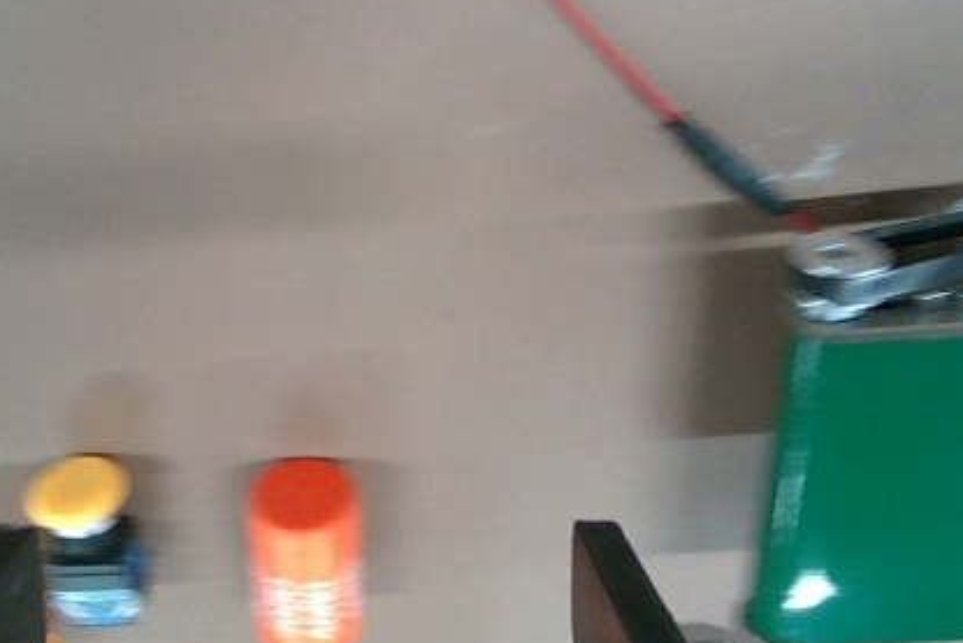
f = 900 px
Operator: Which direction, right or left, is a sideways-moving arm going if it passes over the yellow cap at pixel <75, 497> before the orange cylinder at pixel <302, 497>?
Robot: right
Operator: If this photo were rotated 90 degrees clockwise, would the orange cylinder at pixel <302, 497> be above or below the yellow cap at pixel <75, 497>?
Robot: below
